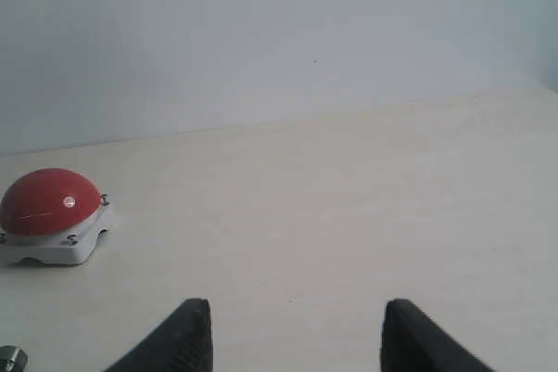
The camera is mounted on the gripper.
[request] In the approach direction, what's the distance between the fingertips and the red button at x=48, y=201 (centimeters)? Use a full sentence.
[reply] The red button at x=48, y=201 lies ahead of the gripper tips, along the gripper axis, by 30.6 cm.
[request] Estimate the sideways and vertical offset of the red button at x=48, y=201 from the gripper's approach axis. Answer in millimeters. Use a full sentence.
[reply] Move the gripper 228 mm to the left and 75 mm down.
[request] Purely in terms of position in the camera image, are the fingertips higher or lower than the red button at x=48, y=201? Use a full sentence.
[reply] The fingertips are lower in the camera image.
